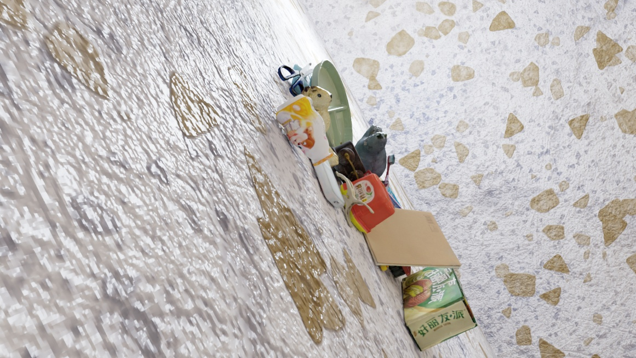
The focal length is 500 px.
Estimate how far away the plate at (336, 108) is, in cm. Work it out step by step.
Edges: (319, 62), (345, 142)
Actual span ≈ 18.9 cm
Span in the image = √((345 - 319)² + (142 - 62)²) = 84 px
Depth = focal length × actual span / span in the image = 500 × 18.9 / 84 = 112.5 cm
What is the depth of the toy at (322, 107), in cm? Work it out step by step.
Edges: (307, 85), (338, 164)
Actual span ≈ 15.7 cm
Span in the image = √((338 - 307)² + (164 - 85)²) = 85 px
Depth = focal length × actual span / span in the image = 500 × 15.7 / 85 = 92.4 cm
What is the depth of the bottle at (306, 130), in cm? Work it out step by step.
Edges: (290, 98), (332, 166)
Actual span ≈ 12.2 cm
Span in the image = √((332 - 290)² + (166 - 98)²) = 80 px
Depth = focal length × actual span / span in the image = 500 × 12.2 / 80 = 76.2 cm
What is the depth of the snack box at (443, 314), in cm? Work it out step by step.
Edges: (418, 271), (448, 339)
Actual span ≈ 14.7 cm
Span in the image = √((448 - 418)² + (339 - 271)²) = 74 px
Depth = focal length × actual span / span in the image = 500 × 14.7 / 74 = 99.3 cm
